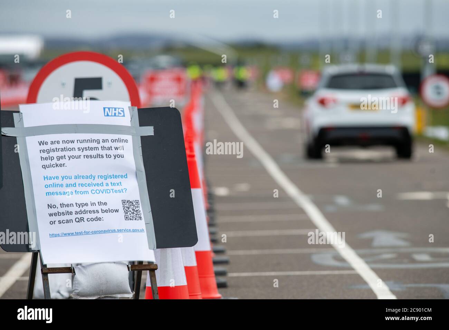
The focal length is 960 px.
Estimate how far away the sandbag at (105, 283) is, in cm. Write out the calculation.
Opposite edges: (71, 281), (129, 280)
Physical size ≈ 33.3 cm
Size in pixels = √((129 - 71)² + (281 - 280)²) = 58 px
Depth = focal length · physical size / size in pixels = 960 · 33.3 / 58 = 551.2 cm
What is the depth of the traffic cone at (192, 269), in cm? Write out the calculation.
Opposite edges: (187, 247), (196, 298)
Physical size ≈ 34.8 cm
Size in pixels = √((196 - 187)² + (298 - 247)²) = 52 px
Depth = focal length · physical size / size in pixels = 960 · 34.8 / 52 = 642.5 cm
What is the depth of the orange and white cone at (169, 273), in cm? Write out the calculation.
Opposite edges: (167, 248), (167, 299)
Physical size ≈ 30.9 cm
Size in pixels = 299 - 248 = 51 px
Depth = focal length · physical size / size in pixels = 960 · 30.9 / 51 = 581.6 cm
